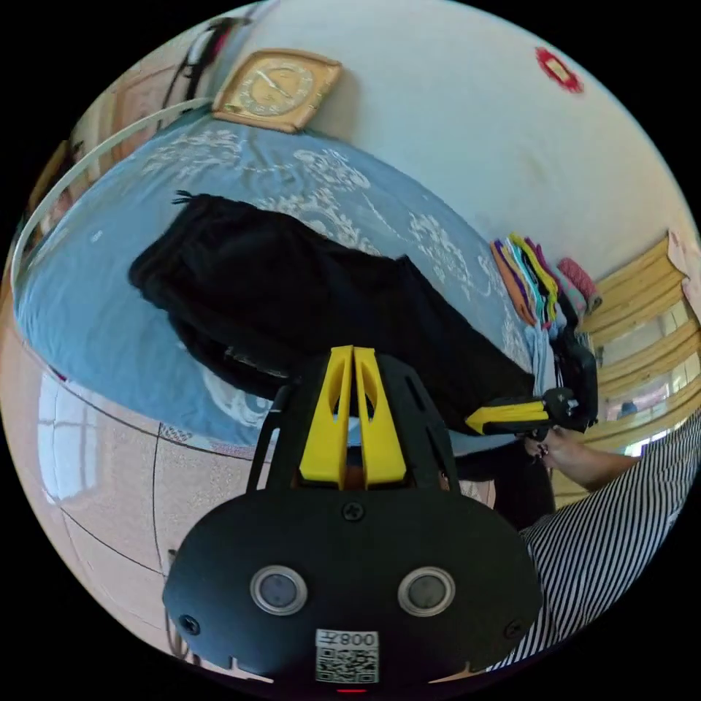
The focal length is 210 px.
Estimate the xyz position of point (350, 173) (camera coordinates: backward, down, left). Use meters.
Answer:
(-0.627, -0.729, 0.014)

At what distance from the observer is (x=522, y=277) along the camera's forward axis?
0.967 metres

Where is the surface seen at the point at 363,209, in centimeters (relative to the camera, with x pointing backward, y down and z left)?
(-57.1, -48.0, -3.1)

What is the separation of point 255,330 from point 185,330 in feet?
0.345

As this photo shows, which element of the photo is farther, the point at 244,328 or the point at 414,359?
the point at 414,359

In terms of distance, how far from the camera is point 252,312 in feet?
0.902

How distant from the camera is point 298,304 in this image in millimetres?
326

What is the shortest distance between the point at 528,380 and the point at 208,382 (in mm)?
1194

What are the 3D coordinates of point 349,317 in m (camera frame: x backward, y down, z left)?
(-0.381, -0.073, 0.008)

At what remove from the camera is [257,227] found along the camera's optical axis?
278 millimetres

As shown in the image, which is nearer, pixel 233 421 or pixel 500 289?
pixel 233 421

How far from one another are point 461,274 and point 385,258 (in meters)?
0.476

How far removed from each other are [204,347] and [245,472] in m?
0.855

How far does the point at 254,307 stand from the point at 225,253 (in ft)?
0.331

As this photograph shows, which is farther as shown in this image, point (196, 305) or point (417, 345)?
point (417, 345)

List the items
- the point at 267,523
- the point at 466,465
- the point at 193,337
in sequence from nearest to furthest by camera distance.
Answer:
the point at 267,523, the point at 193,337, the point at 466,465

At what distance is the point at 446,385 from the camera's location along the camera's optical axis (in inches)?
17.85

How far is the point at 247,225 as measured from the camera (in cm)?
27.5

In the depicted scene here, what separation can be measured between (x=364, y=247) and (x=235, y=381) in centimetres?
45.4

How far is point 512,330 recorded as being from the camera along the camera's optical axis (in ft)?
2.860

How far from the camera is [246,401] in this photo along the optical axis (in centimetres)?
26.7

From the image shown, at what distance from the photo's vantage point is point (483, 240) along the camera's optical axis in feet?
3.843

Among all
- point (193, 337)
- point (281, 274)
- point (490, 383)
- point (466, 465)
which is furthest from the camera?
point (466, 465)
